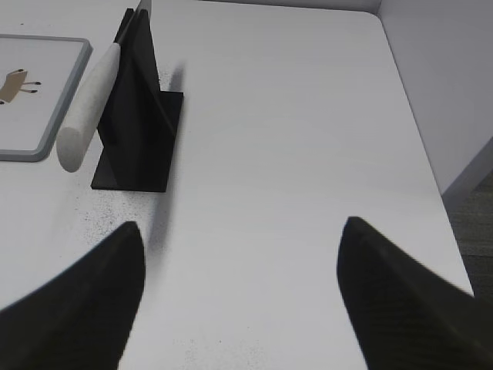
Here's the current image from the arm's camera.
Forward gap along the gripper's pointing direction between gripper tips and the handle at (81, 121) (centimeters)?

15.8 centimeters

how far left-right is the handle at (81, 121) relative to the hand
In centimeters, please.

left by 11.0 centimeters

